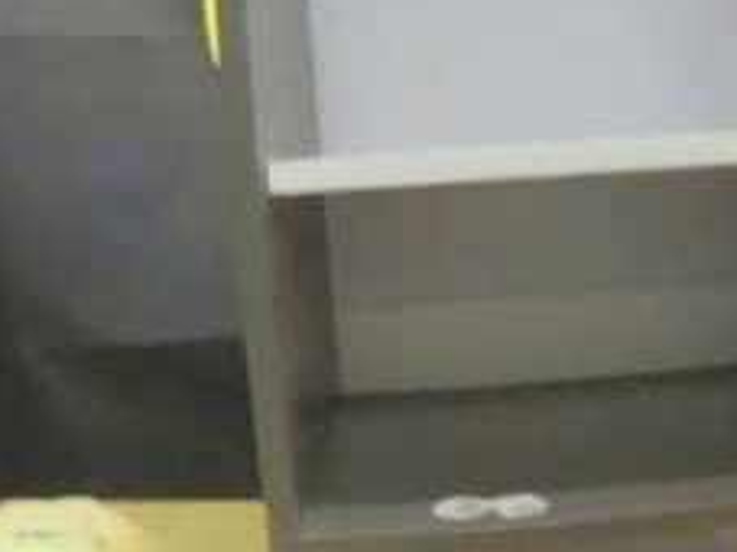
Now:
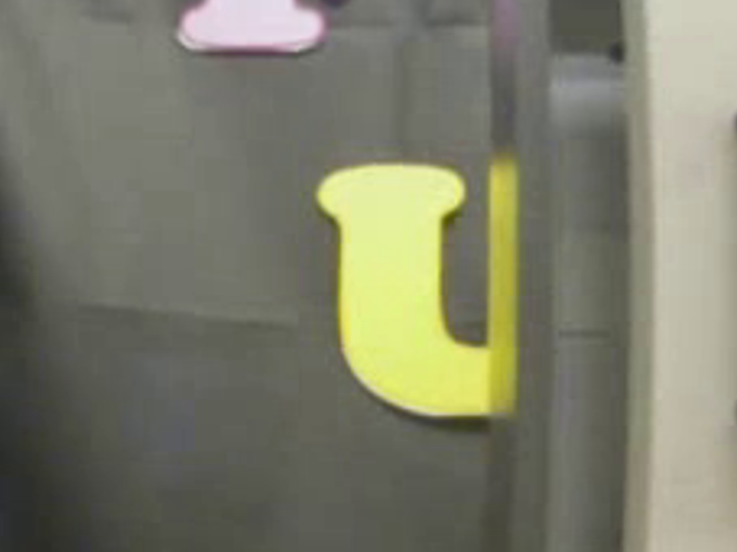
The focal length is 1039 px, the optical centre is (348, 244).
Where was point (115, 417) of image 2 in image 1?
[6, 142]
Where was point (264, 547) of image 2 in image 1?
[154, 250]
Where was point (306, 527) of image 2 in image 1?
[191, 228]
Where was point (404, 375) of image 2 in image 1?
hidden
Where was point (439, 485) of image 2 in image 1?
hidden
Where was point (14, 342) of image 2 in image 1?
out of view
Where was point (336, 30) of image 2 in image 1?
out of view
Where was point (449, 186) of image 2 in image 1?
out of view
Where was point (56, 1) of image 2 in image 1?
out of view
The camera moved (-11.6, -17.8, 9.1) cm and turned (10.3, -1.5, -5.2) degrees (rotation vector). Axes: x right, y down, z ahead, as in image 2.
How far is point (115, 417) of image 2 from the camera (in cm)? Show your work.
Match in image 1: (6, 142)
Lens distortion: too large to triangulate
Estimated depth ≈ 114.1 cm
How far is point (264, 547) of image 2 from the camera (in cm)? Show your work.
Match in image 1: (154, 250)
Lens distortion: too large to triangulate
Estimated depth ≈ 112.5 cm
